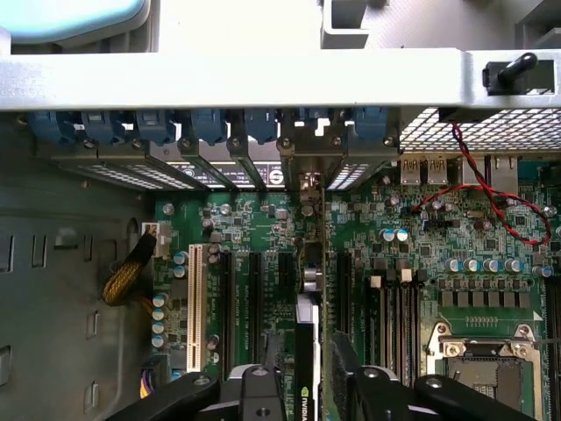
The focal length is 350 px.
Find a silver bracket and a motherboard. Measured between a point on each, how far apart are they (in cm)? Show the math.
Silver bracket: at (342, 32), depth: about 22.9 cm
Motherboard: at (433, 291), depth: about 24.1 cm
Offset in the image plane: about 18.8 cm
Depth offset = 24.1 - 22.9 = 1.2 cm
Distance = sqrt(offset in the image plane^2 + depth offset^2) = sqrt(18.8^2 + 1.2^2) = 18.8 cm
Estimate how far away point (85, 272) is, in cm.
18.2
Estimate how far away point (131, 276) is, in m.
0.182
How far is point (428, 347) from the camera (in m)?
0.237
